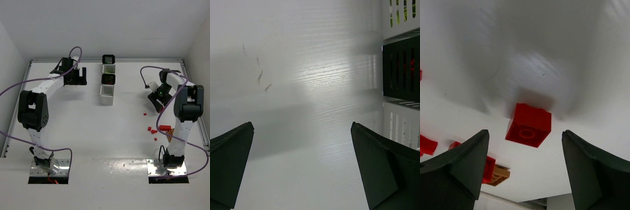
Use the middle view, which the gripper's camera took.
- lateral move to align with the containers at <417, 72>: 12.6 centimetres to the right
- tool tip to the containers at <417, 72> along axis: 6.5 centimetres
